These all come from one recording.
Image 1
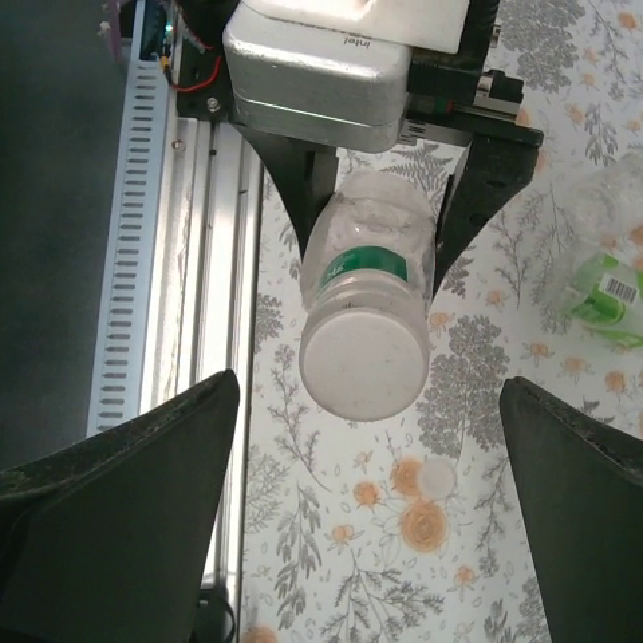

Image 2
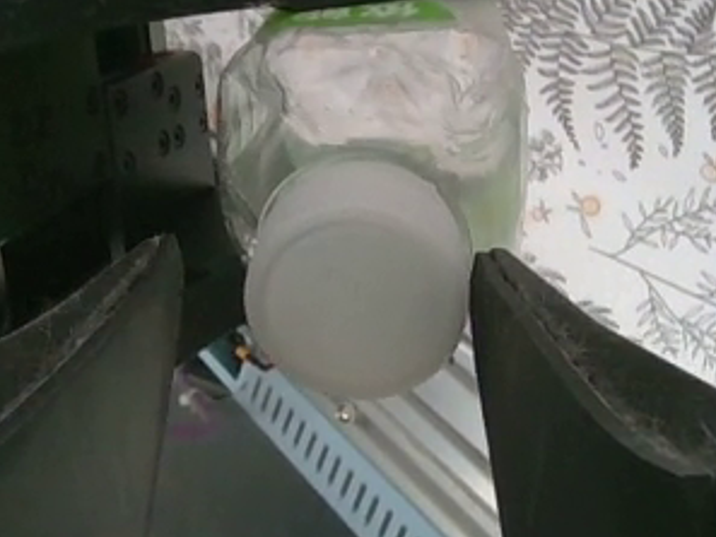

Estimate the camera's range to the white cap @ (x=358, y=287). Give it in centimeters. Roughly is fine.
13 cm.
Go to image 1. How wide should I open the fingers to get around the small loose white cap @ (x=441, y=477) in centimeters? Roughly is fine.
3 cm.
